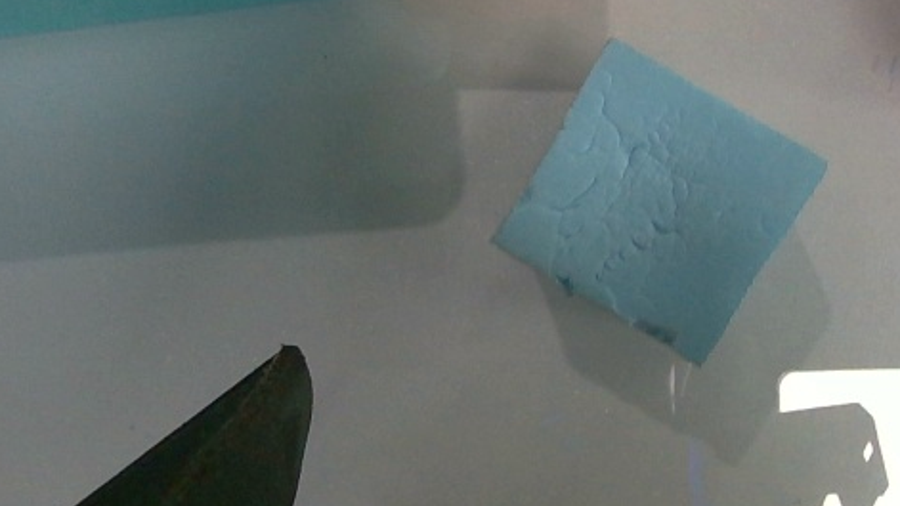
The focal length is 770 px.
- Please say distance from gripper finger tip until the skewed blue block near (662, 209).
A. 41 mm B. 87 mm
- B
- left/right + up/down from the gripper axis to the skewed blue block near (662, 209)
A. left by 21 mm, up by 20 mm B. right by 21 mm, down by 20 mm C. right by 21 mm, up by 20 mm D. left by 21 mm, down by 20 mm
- B
